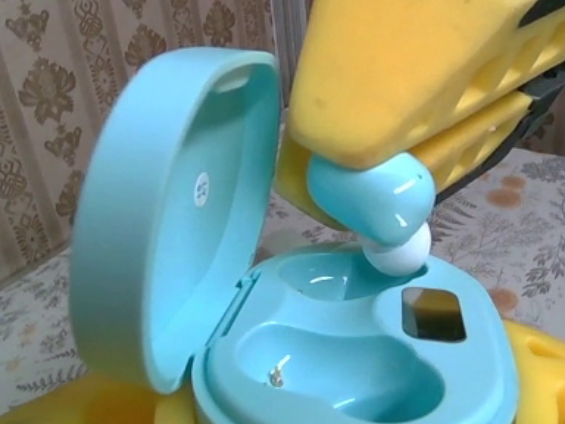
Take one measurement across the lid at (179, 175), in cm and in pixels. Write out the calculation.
Physical size ≈ 3.6 cm
Edge pixels: (128, 380), (211, 48)
Apparent size = √((211 − 128)² + (380 − 48)²) = 342 px
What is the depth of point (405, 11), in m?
0.08
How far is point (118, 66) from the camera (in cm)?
69.4
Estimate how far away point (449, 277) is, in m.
0.09
